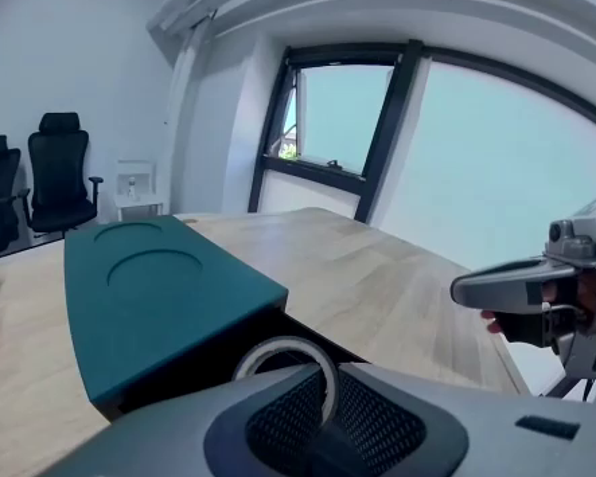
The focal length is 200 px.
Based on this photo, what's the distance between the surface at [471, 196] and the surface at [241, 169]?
151 centimetres
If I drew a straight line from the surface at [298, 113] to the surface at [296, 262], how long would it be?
161 centimetres
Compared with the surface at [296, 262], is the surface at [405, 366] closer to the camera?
yes
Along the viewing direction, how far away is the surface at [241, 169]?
153 centimetres
